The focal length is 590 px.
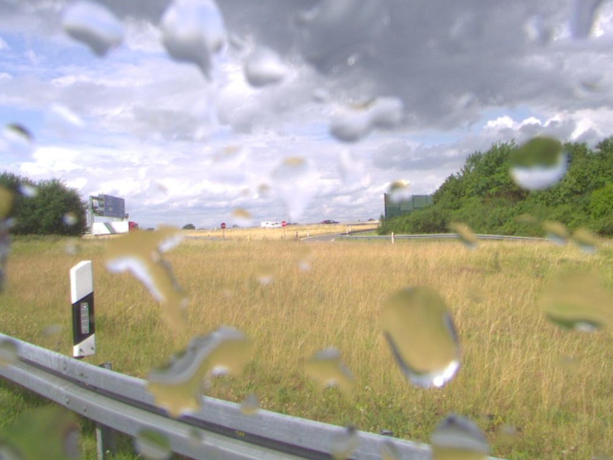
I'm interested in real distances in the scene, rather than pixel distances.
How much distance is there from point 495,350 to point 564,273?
14865mm

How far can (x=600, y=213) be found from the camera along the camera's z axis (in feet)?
176

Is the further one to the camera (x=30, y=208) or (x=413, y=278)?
(x=30, y=208)

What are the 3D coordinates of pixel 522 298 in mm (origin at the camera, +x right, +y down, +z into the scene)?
(5861, 1791, 15978)

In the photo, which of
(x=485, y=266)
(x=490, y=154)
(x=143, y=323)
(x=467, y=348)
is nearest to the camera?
(x=467, y=348)

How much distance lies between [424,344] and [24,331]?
5.73m

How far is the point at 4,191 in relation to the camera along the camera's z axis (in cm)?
6962

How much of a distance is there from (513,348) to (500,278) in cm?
1255

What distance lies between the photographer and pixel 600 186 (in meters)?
56.7

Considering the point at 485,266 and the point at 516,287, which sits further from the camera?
the point at 485,266

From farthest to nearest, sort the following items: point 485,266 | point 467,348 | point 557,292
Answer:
1. point 485,266
2. point 557,292
3. point 467,348

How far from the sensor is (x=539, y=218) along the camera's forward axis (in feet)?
183

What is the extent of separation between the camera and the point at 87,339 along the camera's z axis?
8577 mm

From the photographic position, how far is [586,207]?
5607 cm

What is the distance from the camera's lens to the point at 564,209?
5422cm

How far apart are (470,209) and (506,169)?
637 centimetres

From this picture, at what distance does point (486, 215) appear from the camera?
63435 mm

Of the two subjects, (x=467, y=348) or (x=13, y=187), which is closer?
(x=467, y=348)

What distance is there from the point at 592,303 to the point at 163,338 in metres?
12.6

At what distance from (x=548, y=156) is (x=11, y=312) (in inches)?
2728

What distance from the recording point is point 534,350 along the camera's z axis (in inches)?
343

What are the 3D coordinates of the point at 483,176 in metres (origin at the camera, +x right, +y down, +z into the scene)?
(21.61, -6.23, 72.27)

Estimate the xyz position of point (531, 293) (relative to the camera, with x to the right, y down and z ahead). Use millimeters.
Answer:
(6562, 1784, 17157)
